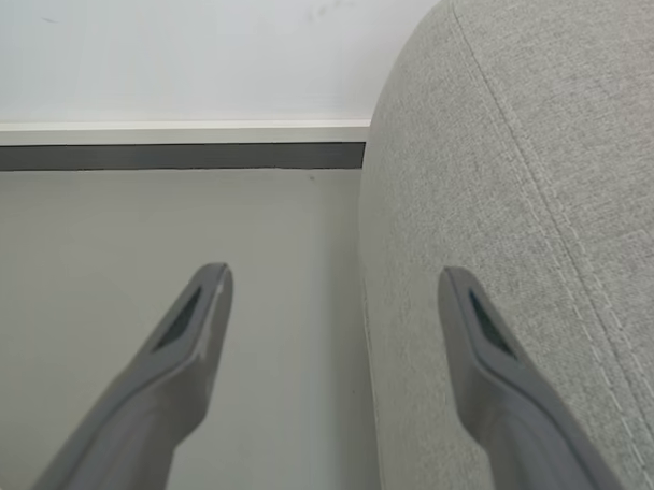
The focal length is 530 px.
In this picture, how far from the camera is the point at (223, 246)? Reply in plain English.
The depth is 59.6 centimetres.
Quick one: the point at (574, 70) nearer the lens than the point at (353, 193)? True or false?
True.
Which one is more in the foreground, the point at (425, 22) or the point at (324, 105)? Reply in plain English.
the point at (425, 22)
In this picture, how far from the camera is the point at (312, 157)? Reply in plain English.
67.2 centimetres.
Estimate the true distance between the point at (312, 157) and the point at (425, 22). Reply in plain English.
Approximately 35.9 centimetres.
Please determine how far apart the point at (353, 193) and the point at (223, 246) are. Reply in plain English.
Somewhere around 17.7 centimetres.
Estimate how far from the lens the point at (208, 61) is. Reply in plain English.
The depth is 58.1 centimetres.
